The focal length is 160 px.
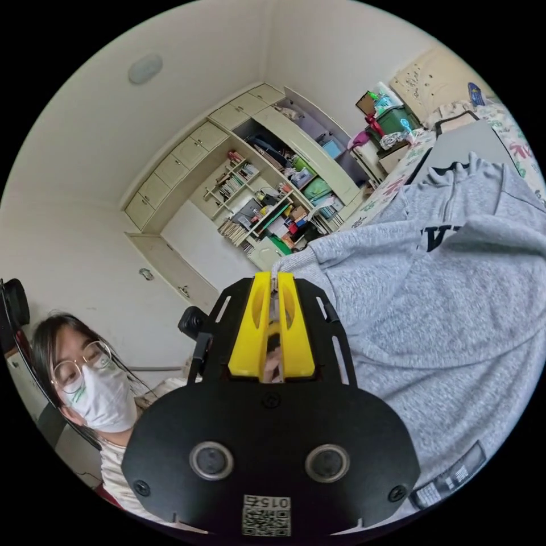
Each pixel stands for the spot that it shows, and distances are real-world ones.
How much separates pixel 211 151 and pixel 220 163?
67.8 centimetres

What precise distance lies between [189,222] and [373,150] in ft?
15.075

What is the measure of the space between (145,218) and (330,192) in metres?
4.479

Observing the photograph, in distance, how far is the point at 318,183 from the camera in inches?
128.08

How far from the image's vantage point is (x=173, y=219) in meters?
3.826

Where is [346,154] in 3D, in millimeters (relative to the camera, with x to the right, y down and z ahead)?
(1855, -3006, 2993)

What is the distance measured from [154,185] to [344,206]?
4595mm

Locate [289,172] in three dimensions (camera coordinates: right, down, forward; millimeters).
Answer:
(441, -2416, 3216)

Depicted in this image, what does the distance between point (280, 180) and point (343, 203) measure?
5.106 feet

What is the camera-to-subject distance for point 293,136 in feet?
9.281

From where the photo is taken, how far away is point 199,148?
9.179 ft

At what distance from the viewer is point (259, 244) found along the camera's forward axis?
352.6 cm

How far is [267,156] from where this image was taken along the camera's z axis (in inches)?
118.97

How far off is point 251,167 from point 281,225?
1.718m

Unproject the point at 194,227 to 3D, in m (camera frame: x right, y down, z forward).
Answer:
(-2.024, -1.362, 3.928)

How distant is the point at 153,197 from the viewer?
2.982 meters

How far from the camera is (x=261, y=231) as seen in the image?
356.6 cm

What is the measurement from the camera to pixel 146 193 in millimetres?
2922
